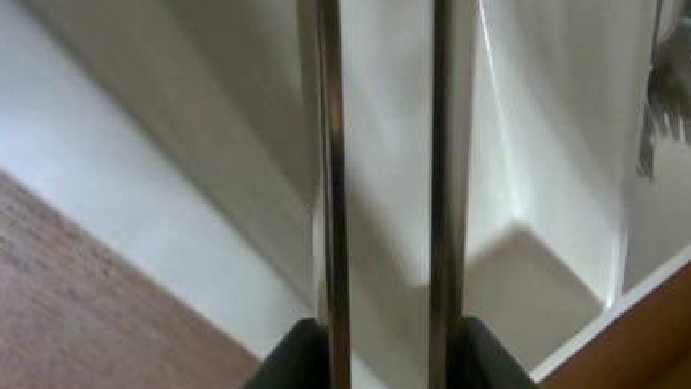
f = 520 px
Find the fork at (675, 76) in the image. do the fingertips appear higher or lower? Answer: The fingertips are lower in the image.
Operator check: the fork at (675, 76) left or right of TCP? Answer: The fork at (675, 76)? right.
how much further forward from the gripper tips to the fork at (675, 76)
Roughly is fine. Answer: Around 14 centimetres to go.
